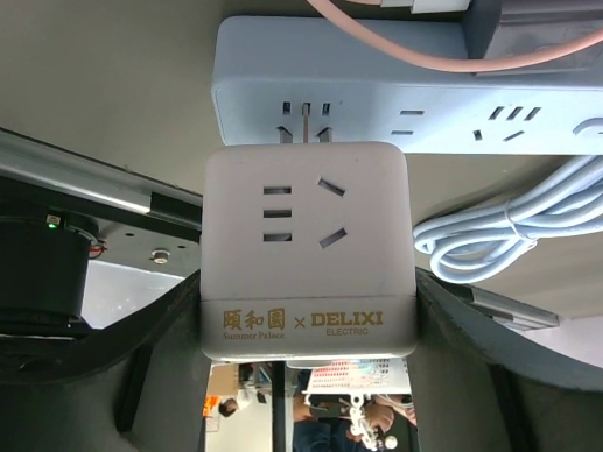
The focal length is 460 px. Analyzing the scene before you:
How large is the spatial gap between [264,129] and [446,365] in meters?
0.099

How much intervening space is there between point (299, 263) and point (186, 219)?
0.689 feet

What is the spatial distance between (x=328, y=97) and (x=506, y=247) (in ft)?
0.669

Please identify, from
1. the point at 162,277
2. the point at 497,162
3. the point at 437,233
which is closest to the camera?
the point at 497,162

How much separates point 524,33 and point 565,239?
0.306m

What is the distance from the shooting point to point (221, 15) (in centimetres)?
14.1

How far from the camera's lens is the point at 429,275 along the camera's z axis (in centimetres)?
46.0

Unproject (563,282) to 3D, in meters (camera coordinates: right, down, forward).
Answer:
(0.308, 0.066, 0.528)

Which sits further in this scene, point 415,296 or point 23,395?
point 415,296

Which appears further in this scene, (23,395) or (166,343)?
(166,343)

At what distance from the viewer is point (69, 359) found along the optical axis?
0.078 meters

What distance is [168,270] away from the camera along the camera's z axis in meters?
0.415

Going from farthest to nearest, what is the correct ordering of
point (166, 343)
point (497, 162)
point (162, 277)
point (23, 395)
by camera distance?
point (162, 277), point (497, 162), point (166, 343), point (23, 395)

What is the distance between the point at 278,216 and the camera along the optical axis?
12.0cm

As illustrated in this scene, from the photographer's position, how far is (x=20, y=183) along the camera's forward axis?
251 millimetres

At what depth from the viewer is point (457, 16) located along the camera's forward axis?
0.458 ft

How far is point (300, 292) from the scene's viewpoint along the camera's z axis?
0.377 feet

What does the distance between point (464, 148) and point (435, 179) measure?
0.292 feet

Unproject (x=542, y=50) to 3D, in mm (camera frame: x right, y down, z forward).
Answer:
(61, -45, 113)

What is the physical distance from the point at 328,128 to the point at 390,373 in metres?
1.036

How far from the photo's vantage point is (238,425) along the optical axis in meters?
4.750

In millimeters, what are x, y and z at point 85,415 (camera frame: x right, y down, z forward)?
(-30, 26, 64)

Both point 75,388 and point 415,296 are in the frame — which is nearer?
point 75,388
